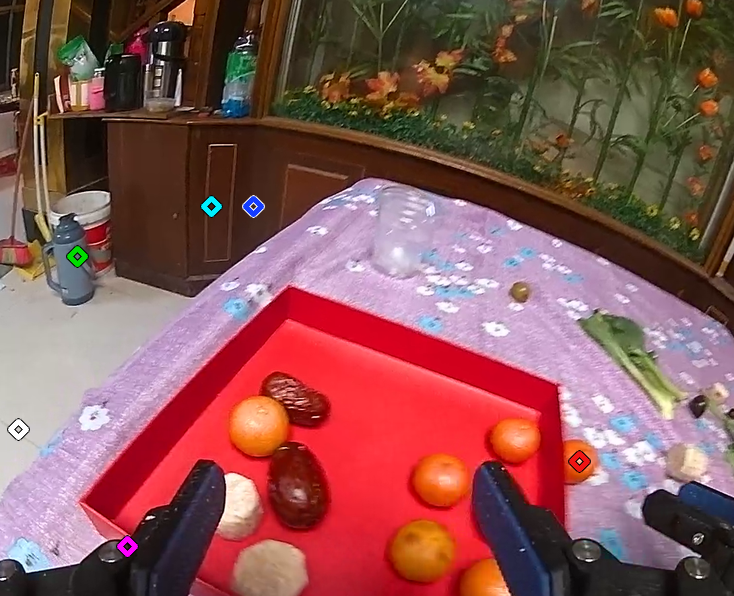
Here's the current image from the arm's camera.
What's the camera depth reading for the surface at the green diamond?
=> 133 cm
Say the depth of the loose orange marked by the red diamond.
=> 24 cm
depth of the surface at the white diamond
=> 88 cm
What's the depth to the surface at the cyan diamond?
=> 146 cm
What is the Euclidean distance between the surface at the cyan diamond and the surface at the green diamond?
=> 58 cm
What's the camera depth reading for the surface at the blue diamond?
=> 152 cm
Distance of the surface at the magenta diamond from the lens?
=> 6 cm
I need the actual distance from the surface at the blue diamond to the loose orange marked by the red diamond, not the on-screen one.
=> 148 cm
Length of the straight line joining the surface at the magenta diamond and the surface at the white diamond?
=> 133 cm
